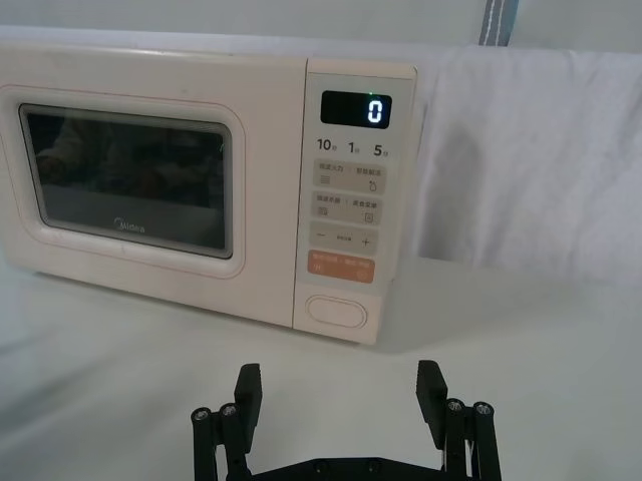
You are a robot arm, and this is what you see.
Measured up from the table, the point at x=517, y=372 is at 0.0 centimetres.
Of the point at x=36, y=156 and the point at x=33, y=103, the point at x=36, y=156 is lower.
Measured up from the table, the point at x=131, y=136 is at 17.6 centimetres.
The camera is 24.2 centimetres above the table.
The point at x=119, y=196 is 11.6 centimetres above the table.
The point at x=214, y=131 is 18.9 centimetres above the table.
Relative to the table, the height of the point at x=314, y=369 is 0.0 centimetres.
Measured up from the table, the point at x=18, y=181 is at 11.7 centimetres.
